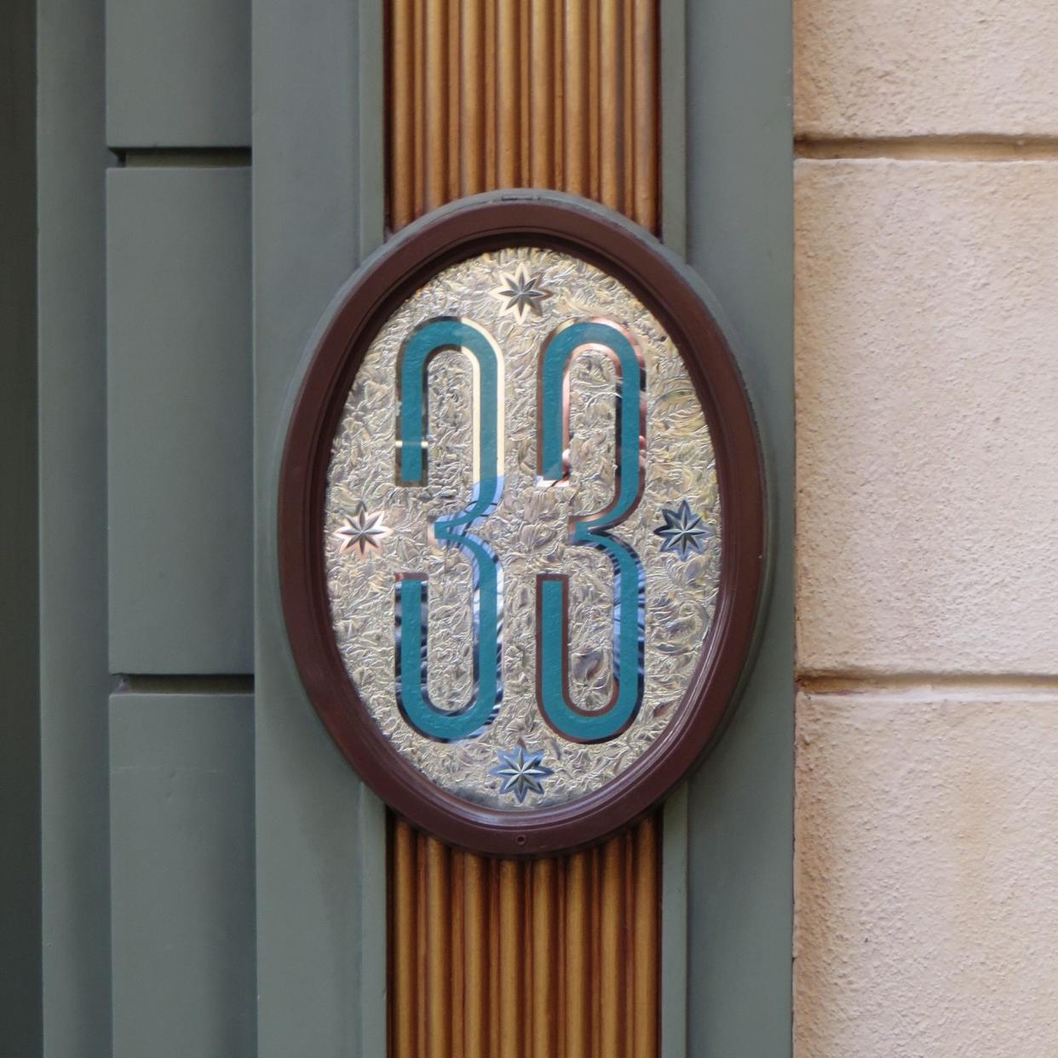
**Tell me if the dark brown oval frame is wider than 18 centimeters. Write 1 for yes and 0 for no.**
1

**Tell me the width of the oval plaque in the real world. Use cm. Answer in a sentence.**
The estimated width of the oval plaque is 33.6 centimeters.

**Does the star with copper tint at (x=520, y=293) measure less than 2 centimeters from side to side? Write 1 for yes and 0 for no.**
0

